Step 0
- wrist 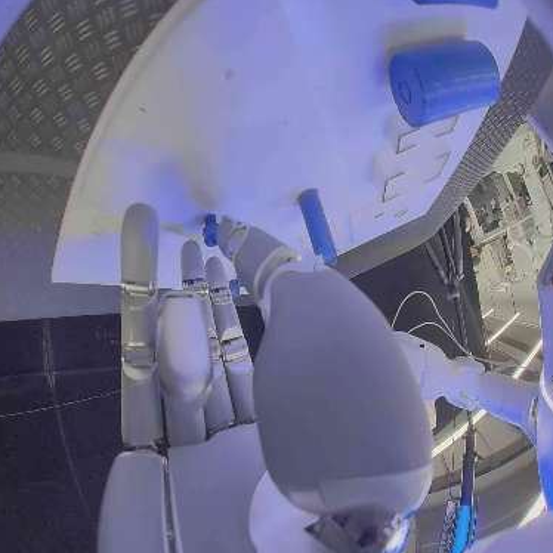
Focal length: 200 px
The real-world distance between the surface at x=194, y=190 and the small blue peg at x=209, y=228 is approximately 22 millimeters.
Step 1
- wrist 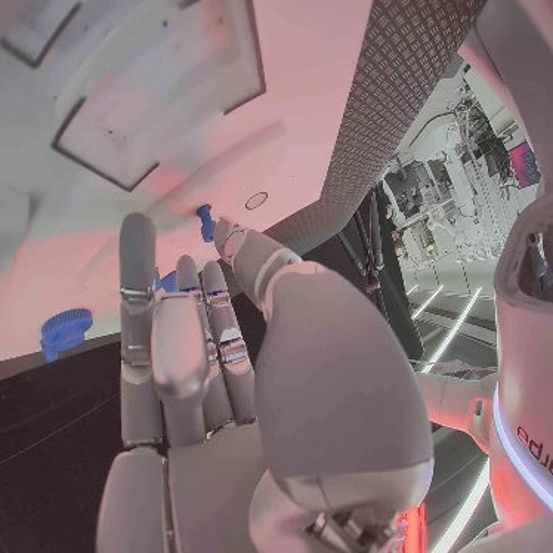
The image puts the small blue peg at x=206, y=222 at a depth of 134 millimeters.
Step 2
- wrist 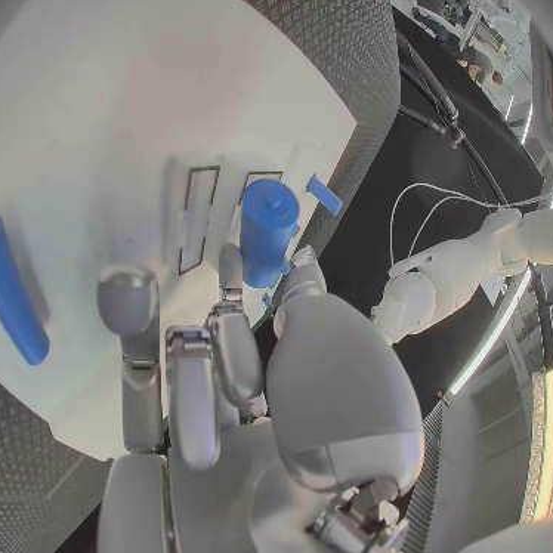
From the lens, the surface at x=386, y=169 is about 577 millimeters away.
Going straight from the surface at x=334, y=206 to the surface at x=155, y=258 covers 179 millimeters.
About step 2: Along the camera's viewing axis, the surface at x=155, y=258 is 103 millimeters out.
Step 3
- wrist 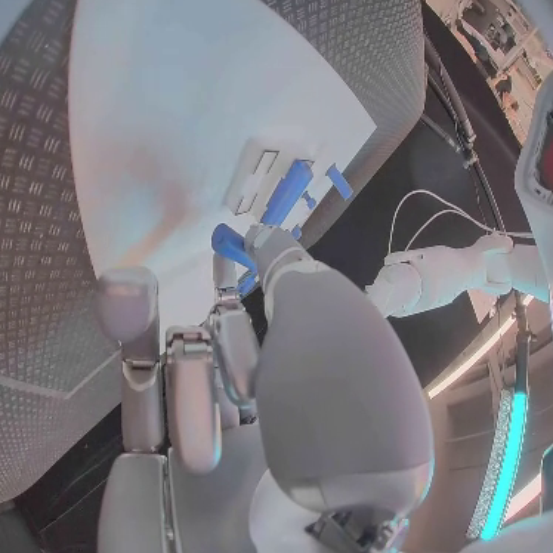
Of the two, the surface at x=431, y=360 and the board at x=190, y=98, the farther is the surface at x=431, y=360.
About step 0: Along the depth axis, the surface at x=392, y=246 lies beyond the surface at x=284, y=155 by 373 millimeters.
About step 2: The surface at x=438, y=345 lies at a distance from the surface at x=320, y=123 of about 933 millimeters.
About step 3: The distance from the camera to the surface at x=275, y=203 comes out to 184 millimeters.
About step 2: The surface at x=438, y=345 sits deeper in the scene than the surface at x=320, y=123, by 525 millimeters.
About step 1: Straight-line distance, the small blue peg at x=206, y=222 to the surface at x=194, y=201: 14 millimeters.
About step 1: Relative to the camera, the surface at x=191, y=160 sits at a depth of 94 millimeters.
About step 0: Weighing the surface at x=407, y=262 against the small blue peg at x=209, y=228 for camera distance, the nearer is the small blue peg at x=209, y=228.
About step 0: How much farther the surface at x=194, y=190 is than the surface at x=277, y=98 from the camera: 32 millimeters.
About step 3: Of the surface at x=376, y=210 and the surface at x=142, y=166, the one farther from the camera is the surface at x=376, y=210.
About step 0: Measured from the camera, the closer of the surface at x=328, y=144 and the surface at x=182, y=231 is the surface at x=328, y=144.
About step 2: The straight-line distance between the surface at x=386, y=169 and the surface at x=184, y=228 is 689 millimeters.
